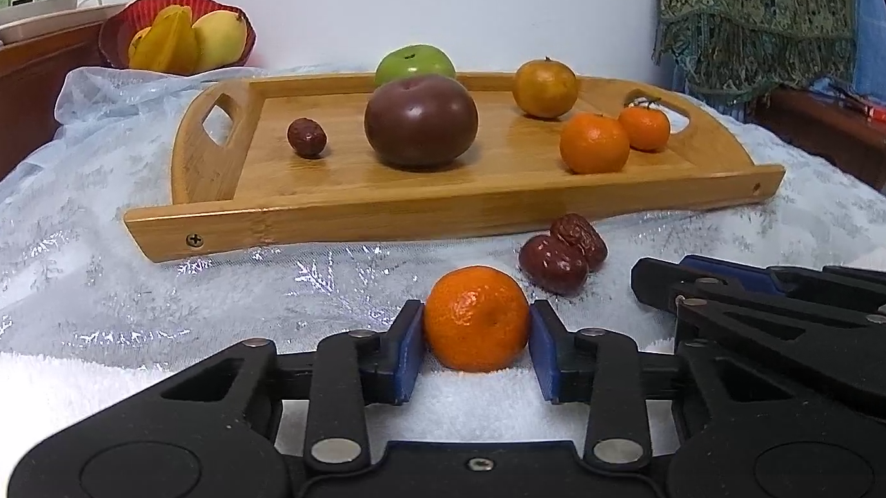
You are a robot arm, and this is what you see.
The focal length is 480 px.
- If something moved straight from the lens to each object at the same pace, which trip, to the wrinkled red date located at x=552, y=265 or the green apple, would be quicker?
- the wrinkled red date
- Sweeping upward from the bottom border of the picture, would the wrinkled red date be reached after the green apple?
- no
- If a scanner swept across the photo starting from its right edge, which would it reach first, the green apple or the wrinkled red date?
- the wrinkled red date
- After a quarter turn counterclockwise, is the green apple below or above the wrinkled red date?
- below
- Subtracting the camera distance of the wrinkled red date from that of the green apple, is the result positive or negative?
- positive
